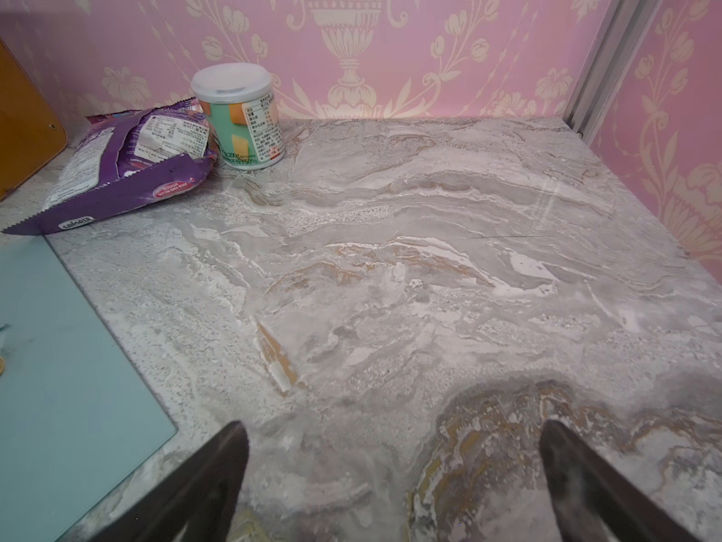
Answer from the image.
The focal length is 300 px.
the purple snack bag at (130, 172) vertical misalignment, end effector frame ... 1.7in up.
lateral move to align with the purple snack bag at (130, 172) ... 8.1in to the left.
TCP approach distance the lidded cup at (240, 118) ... 9.1in.
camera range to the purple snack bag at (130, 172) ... 9.3in.
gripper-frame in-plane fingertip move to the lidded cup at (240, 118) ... 5.4in to the left, then 3.0in up.
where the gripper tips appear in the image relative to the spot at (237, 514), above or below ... Above.
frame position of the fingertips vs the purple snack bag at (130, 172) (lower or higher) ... Lower.
